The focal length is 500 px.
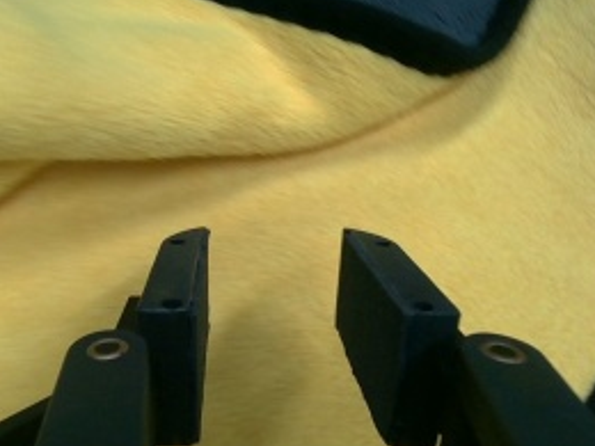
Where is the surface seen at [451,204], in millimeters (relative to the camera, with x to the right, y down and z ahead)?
(52, -6, 180)

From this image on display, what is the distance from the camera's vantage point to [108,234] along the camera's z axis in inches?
5.85

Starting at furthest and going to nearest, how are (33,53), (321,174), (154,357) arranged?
(321,174) > (33,53) > (154,357)

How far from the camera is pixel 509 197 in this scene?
0.187 meters

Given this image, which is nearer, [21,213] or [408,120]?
[21,213]

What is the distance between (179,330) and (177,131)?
0.090 m

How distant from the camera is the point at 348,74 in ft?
0.598

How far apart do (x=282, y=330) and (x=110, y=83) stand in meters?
0.090

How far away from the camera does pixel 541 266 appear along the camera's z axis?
0.180m

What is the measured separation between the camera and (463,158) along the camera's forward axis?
0.613 feet

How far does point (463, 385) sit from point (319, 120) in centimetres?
11.8

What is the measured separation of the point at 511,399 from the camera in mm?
64

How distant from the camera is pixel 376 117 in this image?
18.4 cm

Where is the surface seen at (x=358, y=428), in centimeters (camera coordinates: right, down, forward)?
(1.6, 5.7, 14.0)

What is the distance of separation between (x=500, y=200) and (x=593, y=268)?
3.8 centimetres

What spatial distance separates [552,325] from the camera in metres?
0.172

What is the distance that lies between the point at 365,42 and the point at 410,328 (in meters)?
0.136

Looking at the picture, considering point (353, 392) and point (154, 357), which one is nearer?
point (154, 357)

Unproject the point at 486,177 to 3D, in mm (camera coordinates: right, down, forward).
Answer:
(66, -16, 187)

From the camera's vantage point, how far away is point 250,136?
6.36 inches

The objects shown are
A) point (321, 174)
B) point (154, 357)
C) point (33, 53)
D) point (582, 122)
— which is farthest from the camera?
point (582, 122)

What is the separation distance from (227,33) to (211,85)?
0.98 inches

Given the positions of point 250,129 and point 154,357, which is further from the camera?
point 250,129
